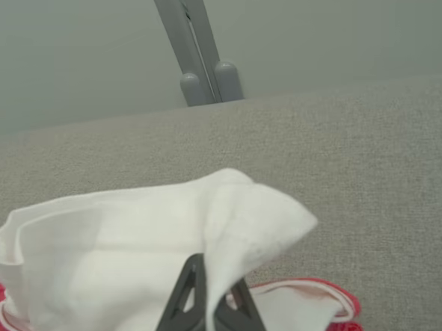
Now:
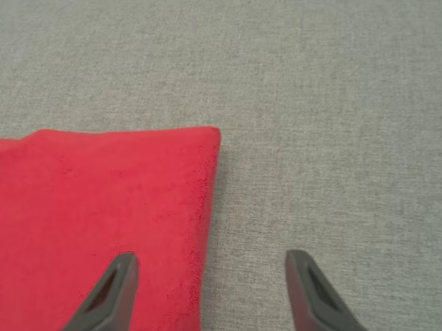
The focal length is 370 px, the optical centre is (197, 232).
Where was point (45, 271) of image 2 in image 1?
out of view
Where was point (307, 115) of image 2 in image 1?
out of view
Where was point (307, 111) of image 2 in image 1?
hidden
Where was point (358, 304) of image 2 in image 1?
out of view
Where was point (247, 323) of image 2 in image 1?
out of view
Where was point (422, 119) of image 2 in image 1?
out of view
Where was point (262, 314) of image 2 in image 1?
out of view
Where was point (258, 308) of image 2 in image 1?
out of view
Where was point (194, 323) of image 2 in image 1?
out of view
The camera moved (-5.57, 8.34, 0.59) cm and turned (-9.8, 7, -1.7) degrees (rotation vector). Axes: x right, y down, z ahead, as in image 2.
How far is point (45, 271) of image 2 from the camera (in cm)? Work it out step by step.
Match in image 1: out of view, so can't triangulate
Depth ≈ 17.0 cm
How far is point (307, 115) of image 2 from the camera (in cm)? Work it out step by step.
Match in image 1: out of view, so can't triangulate
Depth ≈ 20.3 cm
